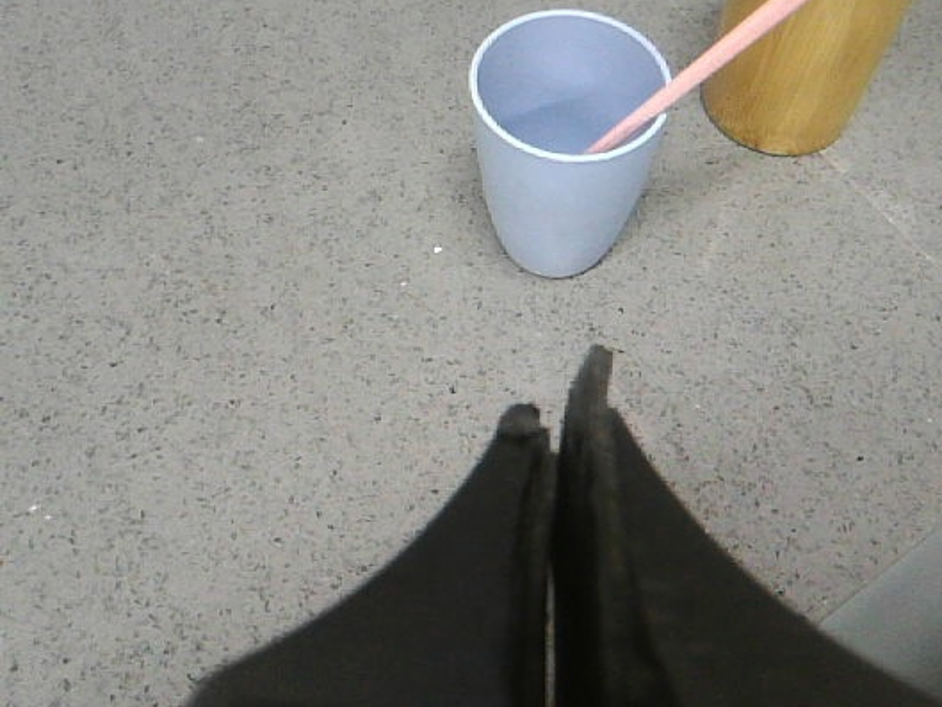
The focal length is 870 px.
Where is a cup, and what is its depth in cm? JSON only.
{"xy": [560, 73], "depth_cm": 37.7}
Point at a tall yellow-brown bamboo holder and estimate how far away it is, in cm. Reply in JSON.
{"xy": [789, 95], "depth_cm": 42.6}
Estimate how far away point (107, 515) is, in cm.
34.0
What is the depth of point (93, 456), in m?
0.352
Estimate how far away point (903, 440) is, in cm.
38.3
